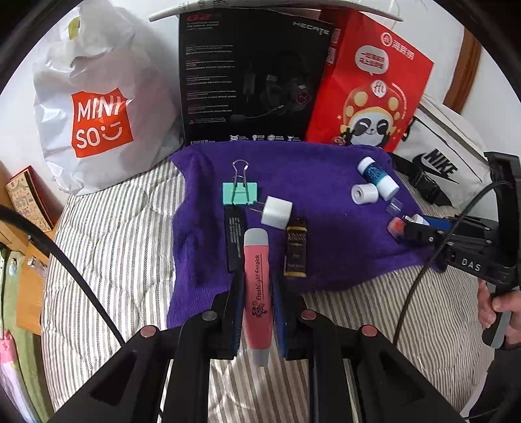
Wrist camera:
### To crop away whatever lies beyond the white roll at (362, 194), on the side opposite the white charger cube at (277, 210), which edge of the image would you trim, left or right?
Right

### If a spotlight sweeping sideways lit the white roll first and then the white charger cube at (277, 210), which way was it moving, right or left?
Left

